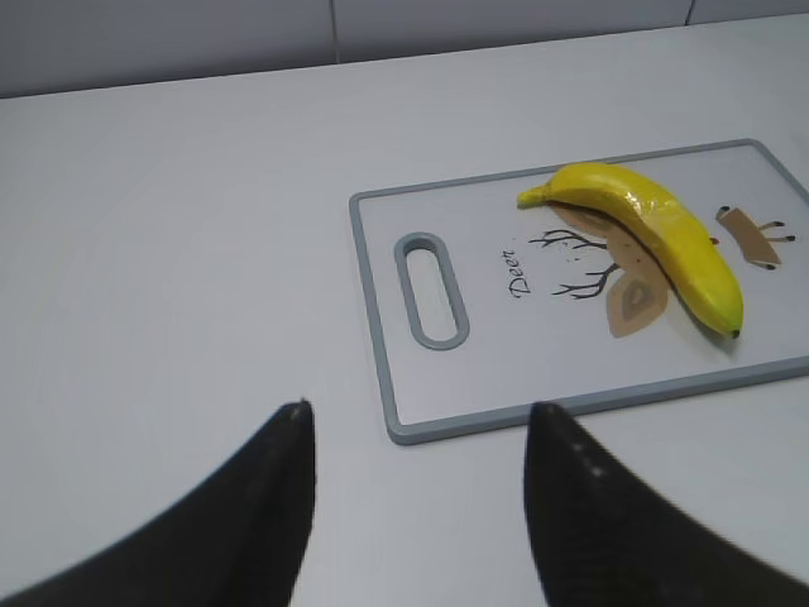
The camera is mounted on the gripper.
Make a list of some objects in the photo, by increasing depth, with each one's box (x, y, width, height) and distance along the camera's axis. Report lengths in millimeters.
- white cutting board: [350, 140, 459, 304]; 411 mm
- yellow banana: [518, 163, 225, 175]; 422 mm

